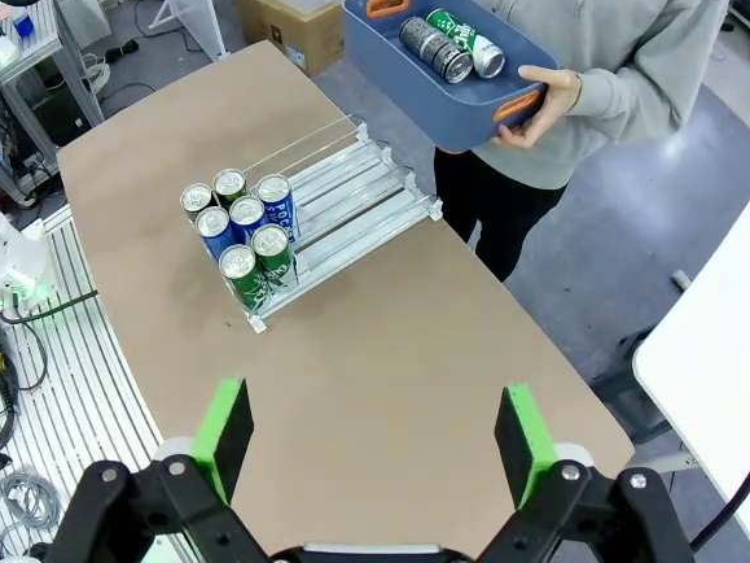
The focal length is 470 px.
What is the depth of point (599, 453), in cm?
62.8
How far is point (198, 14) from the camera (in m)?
2.041
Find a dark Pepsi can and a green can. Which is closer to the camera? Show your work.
Dark Pepsi can: pixel (272, 187), depth ≈ 68.1 cm
Green can: pixel (241, 270), depth ≈ 61.9 cm
Compare the depths: 61.9 < 68.1
Answer: green can
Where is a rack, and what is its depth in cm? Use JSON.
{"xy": [356, 199], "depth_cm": 83.1}
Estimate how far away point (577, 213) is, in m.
1.888
